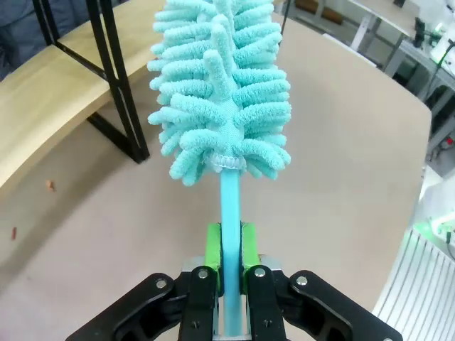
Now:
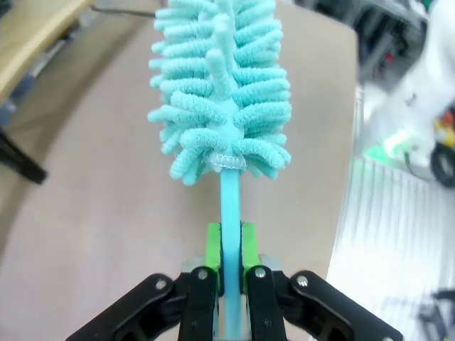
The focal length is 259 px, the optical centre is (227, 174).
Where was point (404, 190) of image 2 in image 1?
[437, 266]
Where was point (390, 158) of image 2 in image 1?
[434, 235]
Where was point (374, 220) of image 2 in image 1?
[406, 287]
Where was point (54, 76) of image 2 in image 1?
hidden
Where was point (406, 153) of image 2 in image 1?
[448, 233]
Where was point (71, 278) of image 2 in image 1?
[142, 257]
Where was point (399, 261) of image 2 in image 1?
[417, 329]
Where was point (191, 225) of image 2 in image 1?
[270, 243]
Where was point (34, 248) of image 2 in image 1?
[111, 219]
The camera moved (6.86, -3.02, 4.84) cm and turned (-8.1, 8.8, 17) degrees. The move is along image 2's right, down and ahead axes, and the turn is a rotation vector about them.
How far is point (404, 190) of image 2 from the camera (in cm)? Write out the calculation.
Same point in image 1: (437, 266)
Lens distortion: too large to triangulate
Estimated depth ~ 53.6 cm
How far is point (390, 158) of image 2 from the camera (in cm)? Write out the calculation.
Same point in image 1: (434, 235)
Lens distortion: too large to triangulate
Estimated depth ~ 55.2 cm
